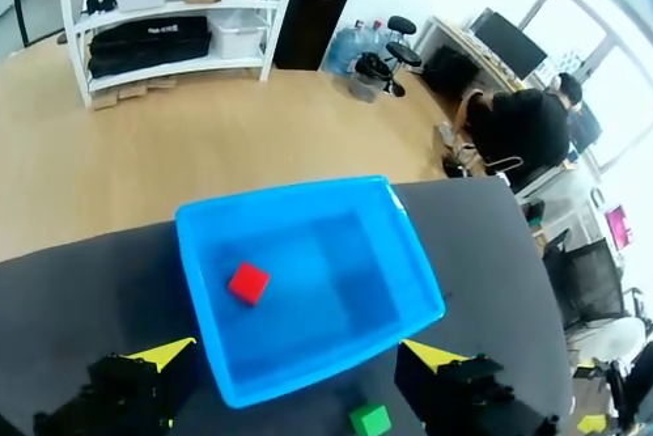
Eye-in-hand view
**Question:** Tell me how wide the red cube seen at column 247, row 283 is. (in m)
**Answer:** 0.030

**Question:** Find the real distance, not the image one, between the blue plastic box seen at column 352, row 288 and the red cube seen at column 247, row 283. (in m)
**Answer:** 0.125

